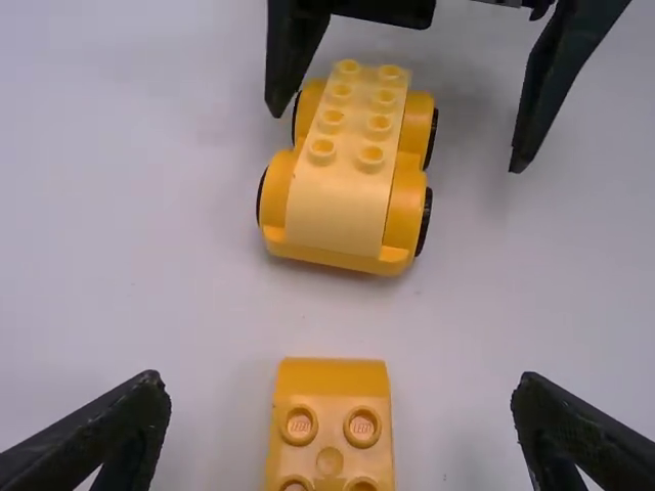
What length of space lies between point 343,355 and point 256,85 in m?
0.16

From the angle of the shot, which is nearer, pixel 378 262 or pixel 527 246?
pixel 378 262

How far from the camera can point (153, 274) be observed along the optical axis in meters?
0.15

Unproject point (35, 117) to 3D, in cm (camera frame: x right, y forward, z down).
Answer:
(-15.4, 20.2, -6.8)

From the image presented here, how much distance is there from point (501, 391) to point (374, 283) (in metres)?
0.06

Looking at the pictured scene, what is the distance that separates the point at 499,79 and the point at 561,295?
0.466 feet

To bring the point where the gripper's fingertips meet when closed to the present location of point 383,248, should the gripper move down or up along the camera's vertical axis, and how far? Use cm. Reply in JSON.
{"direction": "up", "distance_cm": 3.5}

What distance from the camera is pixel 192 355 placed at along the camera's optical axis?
0.438 ft

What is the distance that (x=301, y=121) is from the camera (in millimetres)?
163

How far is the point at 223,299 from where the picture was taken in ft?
0.48

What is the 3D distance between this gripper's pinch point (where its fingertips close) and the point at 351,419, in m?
0.01

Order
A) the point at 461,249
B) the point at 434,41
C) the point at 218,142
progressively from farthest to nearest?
the point at 434,41
the point at 218,142
the point at 461,249

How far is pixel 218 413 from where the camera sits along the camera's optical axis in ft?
0.40

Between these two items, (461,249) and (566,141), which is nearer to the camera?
(461,249)

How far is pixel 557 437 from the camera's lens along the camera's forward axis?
76 millimetres

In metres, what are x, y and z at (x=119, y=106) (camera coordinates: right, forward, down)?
(-0.114, 0.208, -0.075)

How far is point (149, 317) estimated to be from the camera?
0.14 meters

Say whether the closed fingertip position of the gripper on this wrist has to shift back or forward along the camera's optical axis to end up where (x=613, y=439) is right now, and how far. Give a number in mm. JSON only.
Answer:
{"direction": "back", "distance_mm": 32}

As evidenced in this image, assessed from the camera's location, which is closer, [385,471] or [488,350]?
[385,471]

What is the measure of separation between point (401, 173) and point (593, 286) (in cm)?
8.8

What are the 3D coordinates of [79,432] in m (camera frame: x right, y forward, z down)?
(-0.042, 0.065, 0.030)

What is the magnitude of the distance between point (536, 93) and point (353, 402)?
0.397 ft

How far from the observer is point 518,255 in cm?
16.1

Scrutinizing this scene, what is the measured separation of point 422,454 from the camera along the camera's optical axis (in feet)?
0.39

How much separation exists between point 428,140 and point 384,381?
0.322ft

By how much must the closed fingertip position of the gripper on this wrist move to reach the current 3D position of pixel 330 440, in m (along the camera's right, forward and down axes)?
(-0.002, 0.006, 0.014)

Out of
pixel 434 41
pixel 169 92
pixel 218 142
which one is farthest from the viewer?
pixel 434 41
